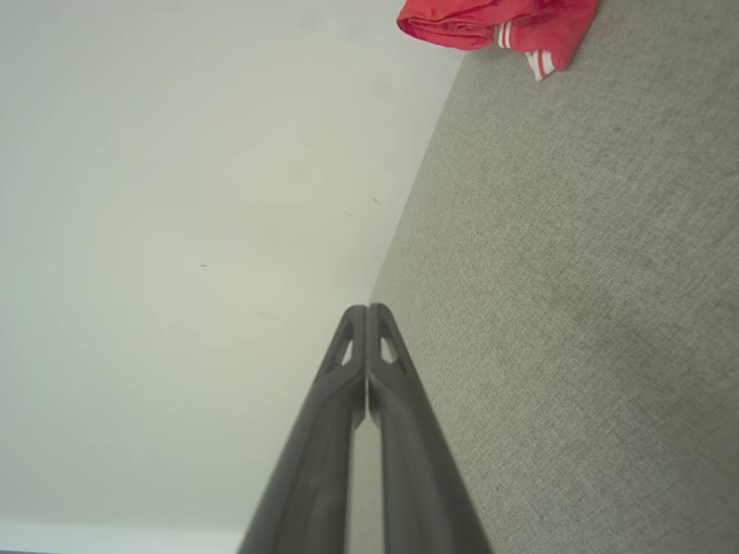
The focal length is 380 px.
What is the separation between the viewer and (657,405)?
0.410ft

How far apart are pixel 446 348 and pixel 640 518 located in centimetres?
15.9

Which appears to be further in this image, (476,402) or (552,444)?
(476,402)

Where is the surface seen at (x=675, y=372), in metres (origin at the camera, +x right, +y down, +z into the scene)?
(0.105, 0.032, 0.123)

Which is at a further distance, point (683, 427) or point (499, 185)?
point (499, 185)

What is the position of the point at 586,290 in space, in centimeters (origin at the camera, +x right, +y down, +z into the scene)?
(9.8, 0.6, 16.7)

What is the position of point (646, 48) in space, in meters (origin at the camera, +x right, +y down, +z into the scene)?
(0.126, -0.105, 0.172)

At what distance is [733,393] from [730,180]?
71mm

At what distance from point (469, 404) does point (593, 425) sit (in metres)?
0.088

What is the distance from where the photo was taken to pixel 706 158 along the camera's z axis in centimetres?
13.3

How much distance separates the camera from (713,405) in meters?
0.110

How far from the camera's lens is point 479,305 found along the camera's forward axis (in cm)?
24.6

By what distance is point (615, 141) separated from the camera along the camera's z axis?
175 millimetres

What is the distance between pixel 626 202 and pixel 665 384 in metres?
0.078

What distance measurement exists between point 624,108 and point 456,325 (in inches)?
6.14

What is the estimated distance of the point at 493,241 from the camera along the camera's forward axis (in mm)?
252

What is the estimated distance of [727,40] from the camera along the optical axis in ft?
0.447

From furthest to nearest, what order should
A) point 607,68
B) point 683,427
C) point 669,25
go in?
point 607,68, point 669,25, point 683,427

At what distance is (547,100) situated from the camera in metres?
0.238

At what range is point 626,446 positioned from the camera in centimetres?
13.1

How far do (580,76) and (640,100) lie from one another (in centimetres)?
5.6

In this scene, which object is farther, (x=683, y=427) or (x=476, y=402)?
(x=476, y=402)

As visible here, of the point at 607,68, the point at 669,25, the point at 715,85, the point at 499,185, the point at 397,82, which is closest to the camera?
the point at 715,85
